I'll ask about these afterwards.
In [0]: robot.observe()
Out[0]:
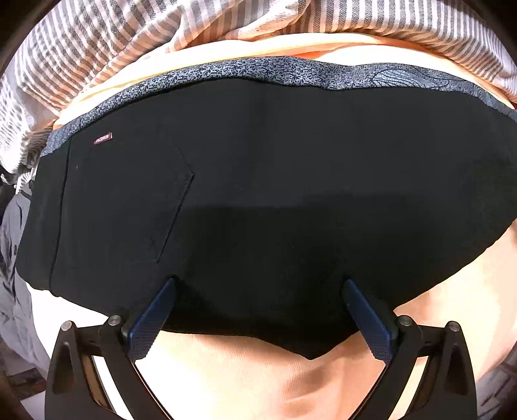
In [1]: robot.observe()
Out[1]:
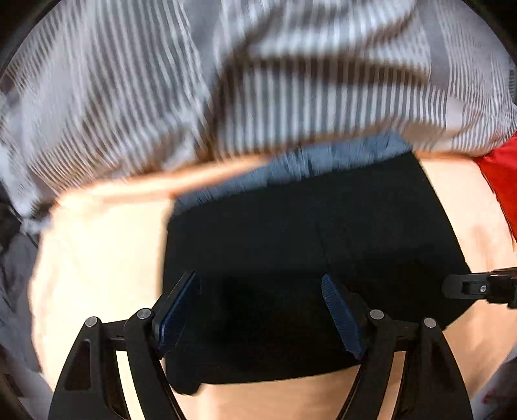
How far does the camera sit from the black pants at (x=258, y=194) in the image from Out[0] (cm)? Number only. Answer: 14.5
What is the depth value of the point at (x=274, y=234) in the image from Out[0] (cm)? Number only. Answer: 14.0
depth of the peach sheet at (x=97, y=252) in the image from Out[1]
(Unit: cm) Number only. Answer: 24.4
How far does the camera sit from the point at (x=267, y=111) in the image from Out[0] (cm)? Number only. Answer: 14.4
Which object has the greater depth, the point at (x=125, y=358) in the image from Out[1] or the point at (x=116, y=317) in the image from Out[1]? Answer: point at (x=116, y=317) in the image from Out[1]
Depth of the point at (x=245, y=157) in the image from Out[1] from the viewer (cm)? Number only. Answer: 28.9
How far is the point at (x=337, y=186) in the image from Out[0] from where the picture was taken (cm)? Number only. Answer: 14.9
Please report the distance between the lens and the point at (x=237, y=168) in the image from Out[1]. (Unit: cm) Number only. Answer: 27.9
